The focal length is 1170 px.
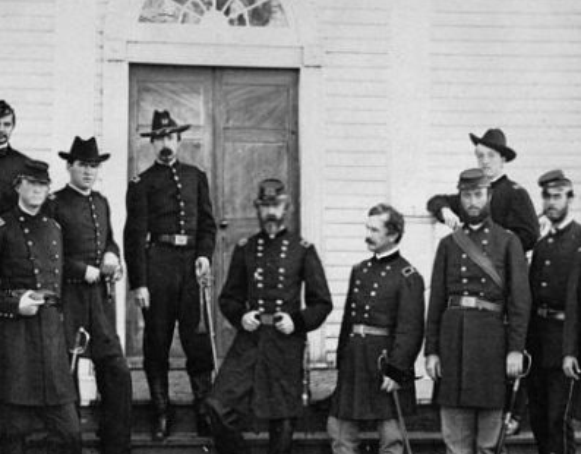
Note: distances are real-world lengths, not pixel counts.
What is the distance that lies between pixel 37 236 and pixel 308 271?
157cm

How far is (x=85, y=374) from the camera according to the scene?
7610 mm

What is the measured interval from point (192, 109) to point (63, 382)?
334cm

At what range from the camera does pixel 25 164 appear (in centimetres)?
664

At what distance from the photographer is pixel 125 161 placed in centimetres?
894

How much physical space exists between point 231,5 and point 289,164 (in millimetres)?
1318

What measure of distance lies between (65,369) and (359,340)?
5.55 feet

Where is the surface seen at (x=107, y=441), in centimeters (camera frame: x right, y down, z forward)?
(-107, 126, 677)

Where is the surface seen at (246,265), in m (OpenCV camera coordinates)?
(-0.26, 0.23, 6.94)

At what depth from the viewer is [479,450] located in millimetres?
6601

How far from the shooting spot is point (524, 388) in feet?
22.4

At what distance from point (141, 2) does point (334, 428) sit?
394 centimetres

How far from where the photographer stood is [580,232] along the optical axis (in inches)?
271

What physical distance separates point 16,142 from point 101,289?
2361 millimetres

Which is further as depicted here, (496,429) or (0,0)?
(0,0)

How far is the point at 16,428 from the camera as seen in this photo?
6447 mm

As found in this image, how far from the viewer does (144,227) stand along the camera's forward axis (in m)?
7.26

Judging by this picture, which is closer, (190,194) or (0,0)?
(190,194)

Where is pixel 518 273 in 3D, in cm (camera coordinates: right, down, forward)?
(128, 26, 657)

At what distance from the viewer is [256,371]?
21.9ft
